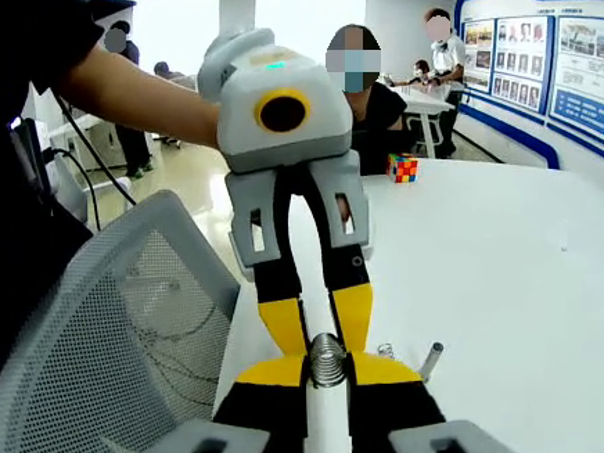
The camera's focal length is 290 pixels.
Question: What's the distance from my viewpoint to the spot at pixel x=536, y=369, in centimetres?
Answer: Roughly 22.9 centimetres

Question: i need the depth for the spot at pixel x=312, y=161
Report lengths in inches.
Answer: Roughly 6.9 inches

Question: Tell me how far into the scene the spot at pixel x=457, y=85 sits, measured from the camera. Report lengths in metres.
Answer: Roughly 2.130 metres

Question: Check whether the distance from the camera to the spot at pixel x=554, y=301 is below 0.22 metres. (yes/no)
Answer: No

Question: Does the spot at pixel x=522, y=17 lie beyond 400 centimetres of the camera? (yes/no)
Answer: No

